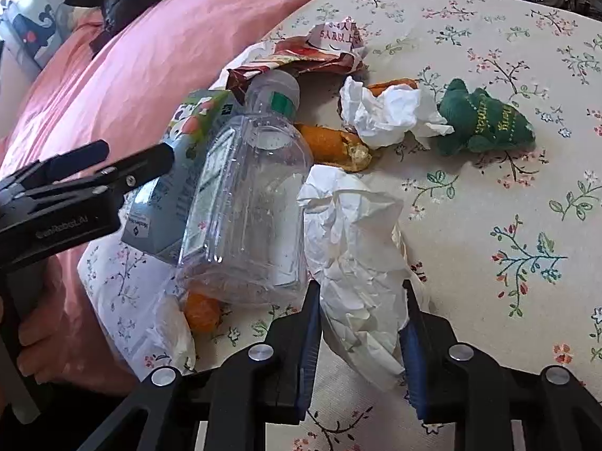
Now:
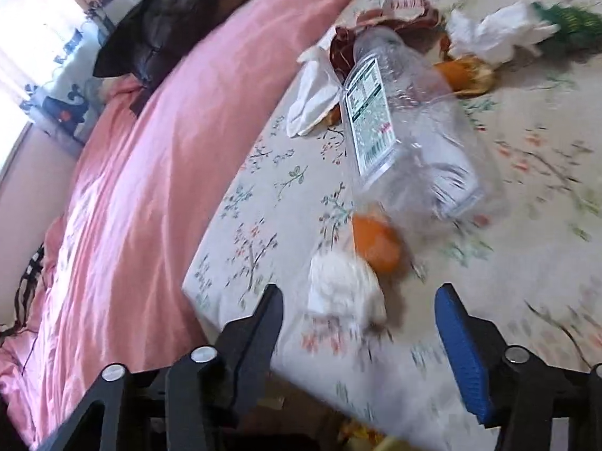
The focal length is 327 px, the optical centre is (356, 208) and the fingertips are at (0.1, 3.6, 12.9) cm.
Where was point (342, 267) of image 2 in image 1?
[172, 315]
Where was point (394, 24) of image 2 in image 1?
[302, 65]
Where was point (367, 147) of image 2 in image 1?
[192, 233]
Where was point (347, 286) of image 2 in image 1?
[170, 334]
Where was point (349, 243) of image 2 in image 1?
[183, 297]
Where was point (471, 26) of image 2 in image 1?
[352, 107]
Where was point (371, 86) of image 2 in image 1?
[218, 163]
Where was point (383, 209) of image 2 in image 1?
[204, 285]
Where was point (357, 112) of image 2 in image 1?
[203, 184]
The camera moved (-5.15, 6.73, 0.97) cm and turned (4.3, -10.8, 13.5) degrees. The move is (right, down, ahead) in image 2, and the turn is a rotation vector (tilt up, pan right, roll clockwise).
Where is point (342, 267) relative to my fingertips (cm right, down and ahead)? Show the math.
In image 1: (172, 315)
Lens distortion: too large to triangulate
Estimated depth ≈ 16.9 cm
Right of the camera = (x - centre x) * depth / focal length = (342 - 356) * 16.9 / 327 = -0.7 cm
Down from the camera = (y - centre y) * depth / focal length = (267 - 208) * 16.9 / 327 = 3.0 cm
From the fingertips = (right, down, depth) - fingertips = (-0.7, 3.0, 16.9) - (0.1, 3.6, 12.9) = (-0.8, -0.6, 4.0) cm
Between the fingers? no
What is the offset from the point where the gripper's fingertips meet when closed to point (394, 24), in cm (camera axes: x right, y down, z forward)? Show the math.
In image 1: (302, 65)
Lens distortion: too large to triangulate
Estimated depth ≈ 23.4 cm
Right of the camera ≈ 3.1 cm
Down from the camera ≈ -15.0 cm
From the fingertips = (right, down, depth) - fingertips = (3.1, -15.0, 23.4) - (0.1, 3.6, 12.9) = (3.0, -18.6, 10.5) cm
Between the fingers? no
